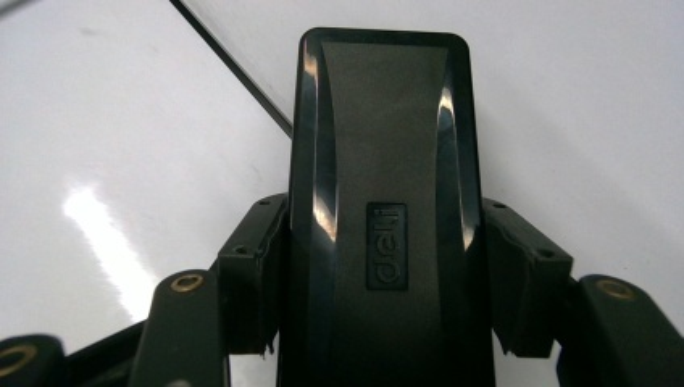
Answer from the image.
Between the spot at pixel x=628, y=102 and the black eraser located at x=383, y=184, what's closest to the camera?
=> The black eraser located at x=383, y=184
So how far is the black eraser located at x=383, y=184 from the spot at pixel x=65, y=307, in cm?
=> 10.9 cm
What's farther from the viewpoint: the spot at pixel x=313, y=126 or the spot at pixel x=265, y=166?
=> The spot at pixel x=265, y=166
